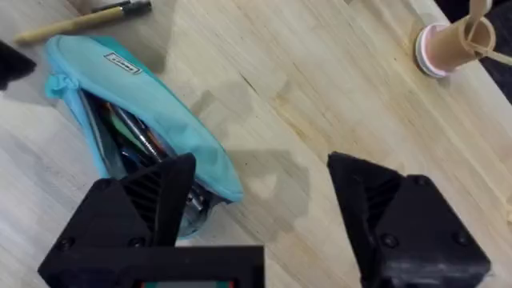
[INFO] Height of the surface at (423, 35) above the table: 1.9 centimetres
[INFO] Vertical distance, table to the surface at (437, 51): 3.4 centimetres
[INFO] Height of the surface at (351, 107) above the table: 0.0 centimetres
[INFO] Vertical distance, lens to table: 36.4 centimetres
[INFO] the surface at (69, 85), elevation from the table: 10.0 centimetres
